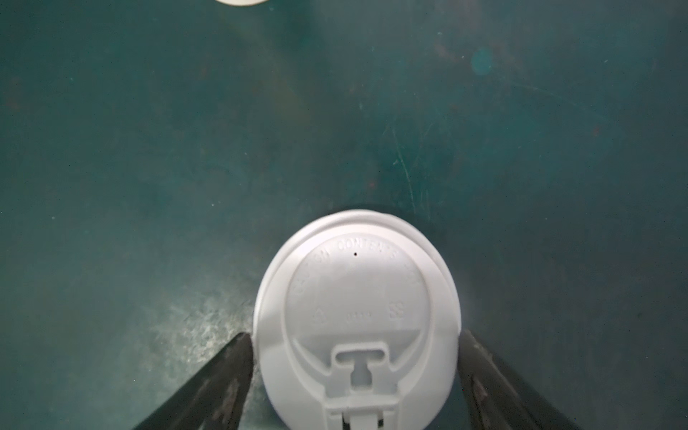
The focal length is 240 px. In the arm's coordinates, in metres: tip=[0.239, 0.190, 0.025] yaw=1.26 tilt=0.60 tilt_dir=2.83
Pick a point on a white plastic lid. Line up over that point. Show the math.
White plastic lid: at (357, 297)
Where the gripper would land: (347, 346)
Error right in the picture ≈ 0.005 m
Error up in the picture ≈ 0.018 m
Picture right, in the arm's axes = (cos(yaw), sin(yaw)) = (cos(1.26), sin(1.26)) = (0.306, 0.952)
Picture up, in the arm's axes = (-sin(yaw), cos(yaw)) = (-0.952, 0.306)
Move = error right × picture right + error up × picture up = 0.005 × (0.306, 0.952) + 0.018 × (-0.952, 0.306) = (-0.016, 0.010) m
Target = tip + move = (0.239, 0.190) + (-0.016, 0.010) = (0.223, 0.200) m
Distance to move = √((-0.016)² + 0.010²) = 0.019 m
Lined up before the move (within 0.02 m)? 0.019 < 0.02, so yes
